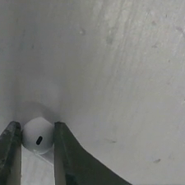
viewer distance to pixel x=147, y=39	14.1cm
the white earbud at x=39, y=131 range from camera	14.4cm
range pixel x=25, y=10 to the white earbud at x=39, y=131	5.4cm
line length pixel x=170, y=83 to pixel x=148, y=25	2.9cm
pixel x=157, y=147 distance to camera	16.3cm
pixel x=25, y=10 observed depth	12.9cm
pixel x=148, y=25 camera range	13.8cm
